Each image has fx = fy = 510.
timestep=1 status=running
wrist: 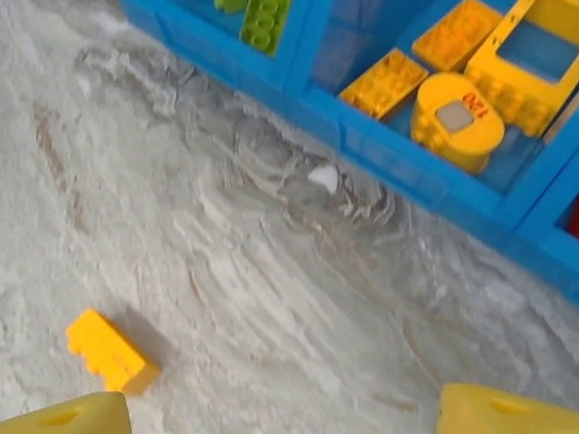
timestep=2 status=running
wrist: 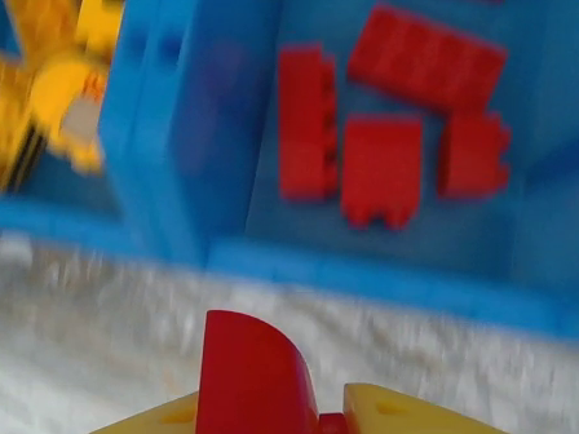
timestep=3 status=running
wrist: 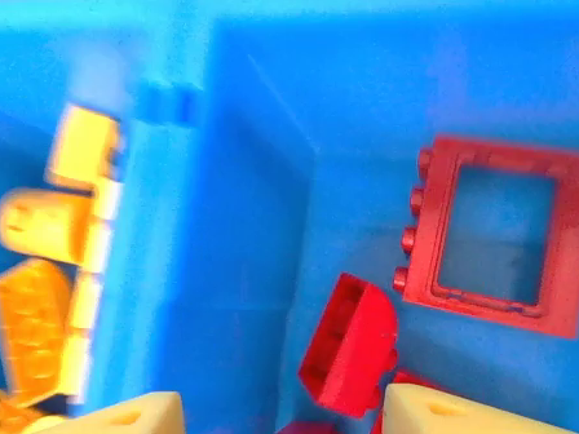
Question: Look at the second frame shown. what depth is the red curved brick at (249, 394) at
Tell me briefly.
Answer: Around 7 cm.

